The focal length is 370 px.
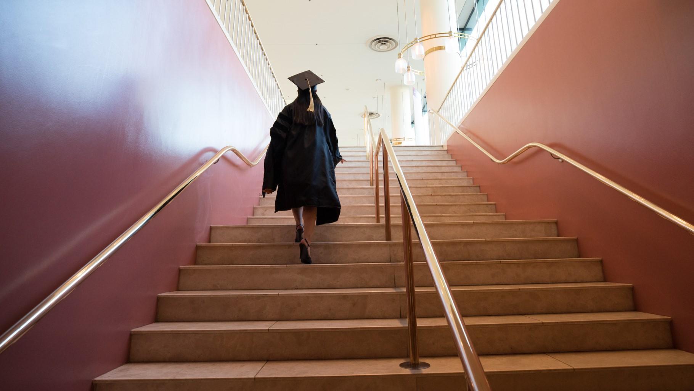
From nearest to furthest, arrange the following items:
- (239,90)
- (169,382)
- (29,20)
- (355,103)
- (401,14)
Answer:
(29,20) → (169,382) → (239,90) → (401,14) → (355,103)

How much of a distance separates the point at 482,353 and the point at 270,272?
1307 millimetres

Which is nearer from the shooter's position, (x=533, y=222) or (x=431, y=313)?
(x=431, y=313)

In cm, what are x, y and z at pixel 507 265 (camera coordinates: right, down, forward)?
(103, 45, 238)

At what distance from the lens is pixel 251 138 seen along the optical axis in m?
4.21

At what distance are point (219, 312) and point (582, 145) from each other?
2.68 metres

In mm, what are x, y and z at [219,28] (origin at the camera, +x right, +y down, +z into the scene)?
(-1141, -1501, 3318)

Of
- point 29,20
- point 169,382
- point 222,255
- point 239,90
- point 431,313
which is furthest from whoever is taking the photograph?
point 239,90

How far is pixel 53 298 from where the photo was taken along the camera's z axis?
1.17 meters

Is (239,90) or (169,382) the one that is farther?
(239,90)

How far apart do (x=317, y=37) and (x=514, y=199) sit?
7.51 m

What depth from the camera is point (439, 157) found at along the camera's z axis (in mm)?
6113

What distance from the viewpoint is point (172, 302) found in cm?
210

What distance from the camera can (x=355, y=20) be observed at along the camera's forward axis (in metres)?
8.88

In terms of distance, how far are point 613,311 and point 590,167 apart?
971 millimetres

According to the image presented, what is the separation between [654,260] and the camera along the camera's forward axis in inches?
79.5

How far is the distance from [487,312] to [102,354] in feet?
6.25

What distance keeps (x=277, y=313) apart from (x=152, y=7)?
1.90 meters

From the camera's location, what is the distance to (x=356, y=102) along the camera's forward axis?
1394cm

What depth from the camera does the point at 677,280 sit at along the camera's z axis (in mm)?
1867

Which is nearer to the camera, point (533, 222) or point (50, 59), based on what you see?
point (50, 59)

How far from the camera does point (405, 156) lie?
598 centimetres

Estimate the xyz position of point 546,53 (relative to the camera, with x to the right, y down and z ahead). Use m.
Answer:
(1.70, -1.21, 3.15)
